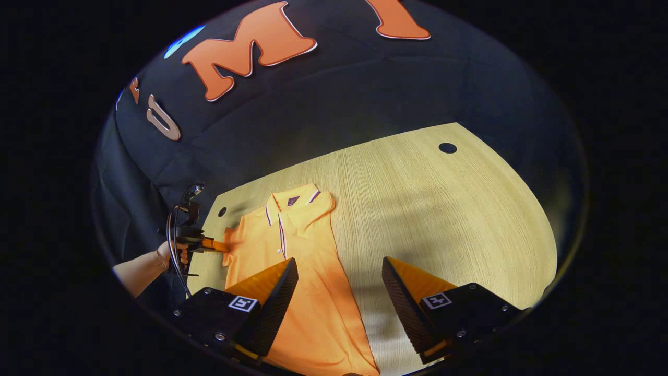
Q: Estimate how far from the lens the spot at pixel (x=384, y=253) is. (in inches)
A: 10.3 in
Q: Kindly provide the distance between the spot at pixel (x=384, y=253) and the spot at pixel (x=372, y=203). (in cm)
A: 12.9 cm
